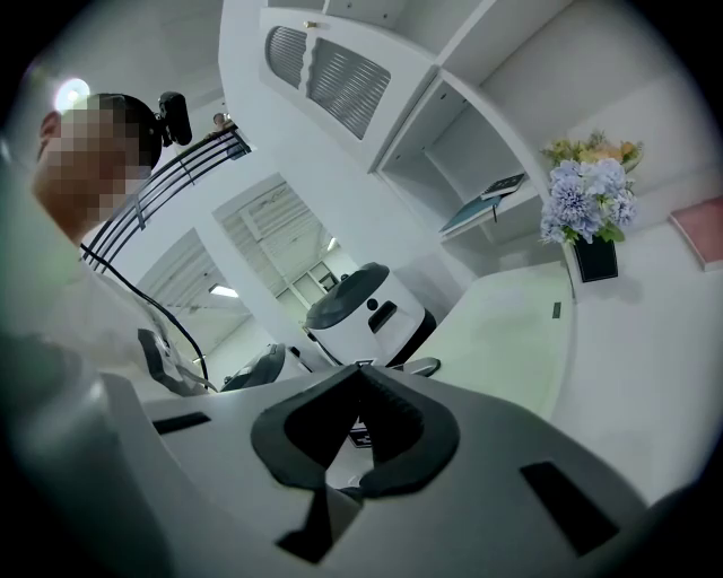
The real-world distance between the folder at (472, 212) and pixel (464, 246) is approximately 16cm.
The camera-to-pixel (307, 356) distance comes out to 129cm.
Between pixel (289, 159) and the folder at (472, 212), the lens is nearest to the folder at (472, 212).
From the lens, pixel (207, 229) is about 118cm away.
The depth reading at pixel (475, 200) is 39cm.
